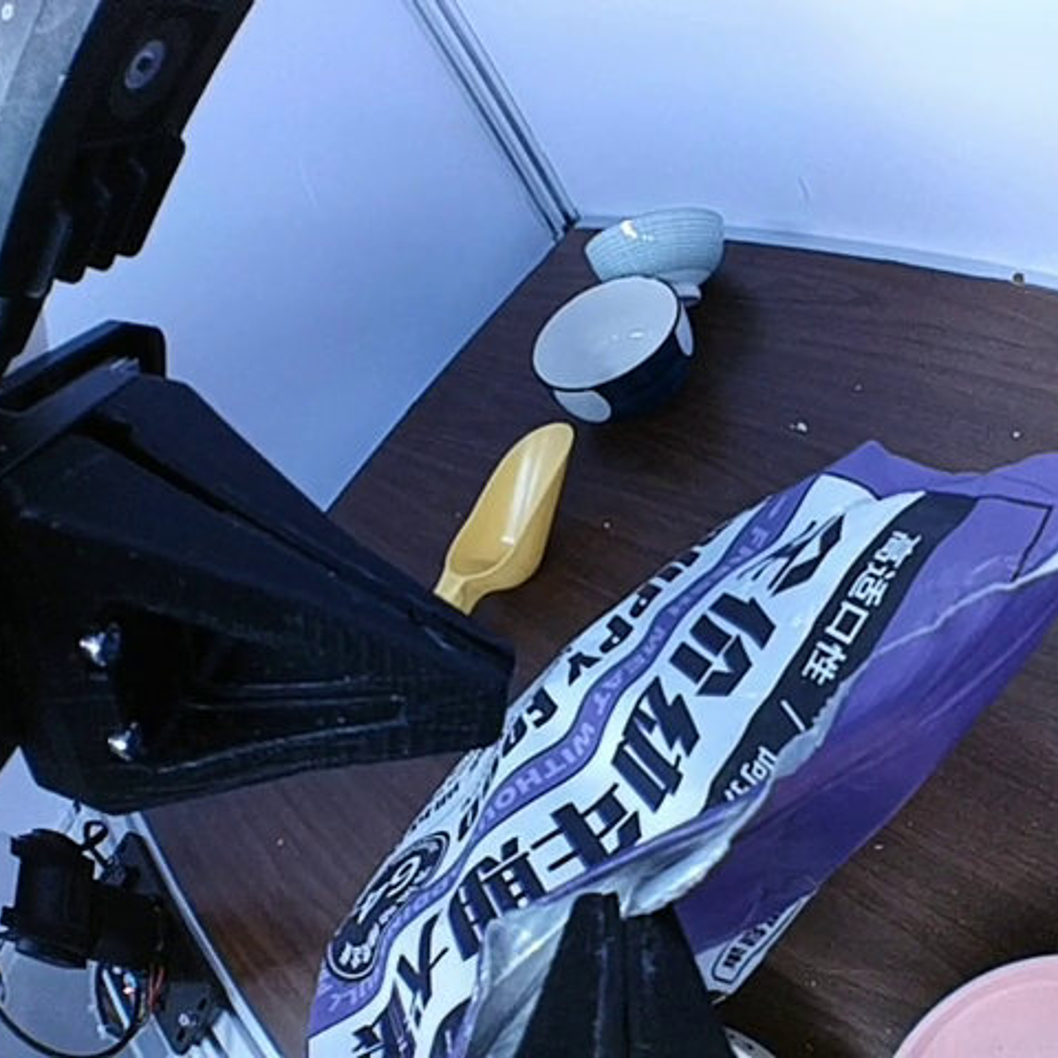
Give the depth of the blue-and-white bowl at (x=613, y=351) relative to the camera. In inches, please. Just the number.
19.3
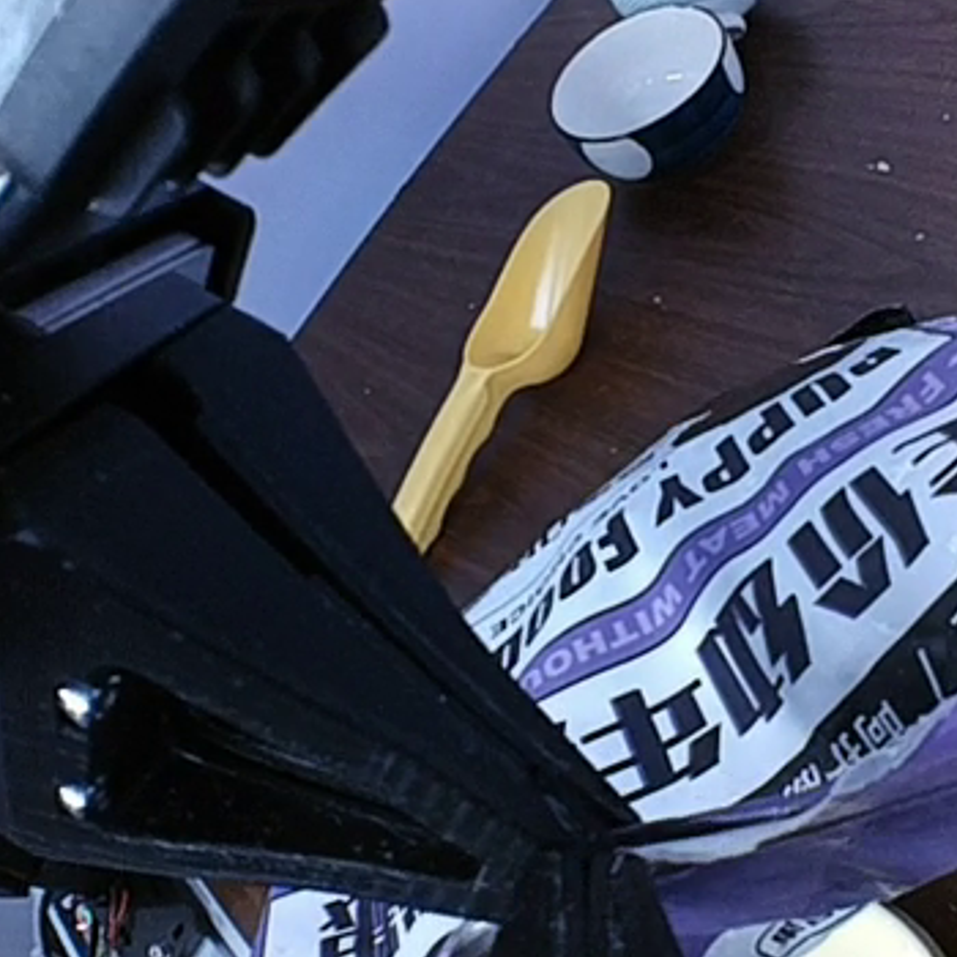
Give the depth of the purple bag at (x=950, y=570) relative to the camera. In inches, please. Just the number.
5.5
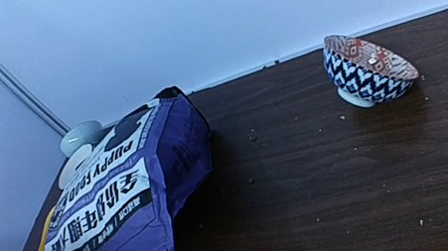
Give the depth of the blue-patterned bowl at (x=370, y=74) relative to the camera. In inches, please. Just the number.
12.8
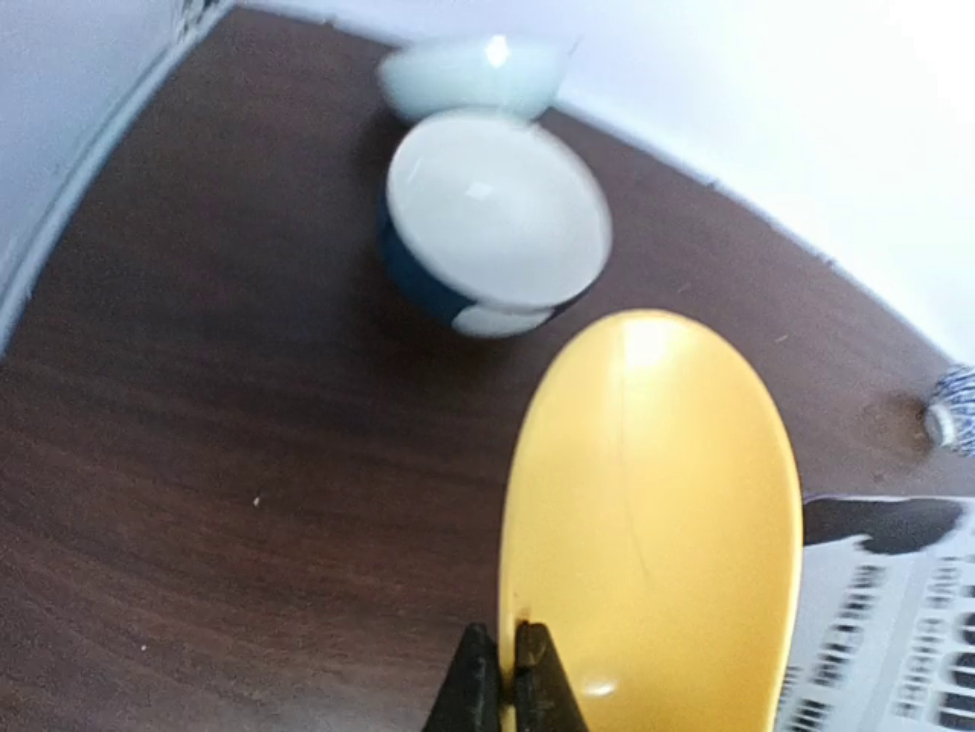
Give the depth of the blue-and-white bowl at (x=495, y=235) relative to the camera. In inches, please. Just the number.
9.3
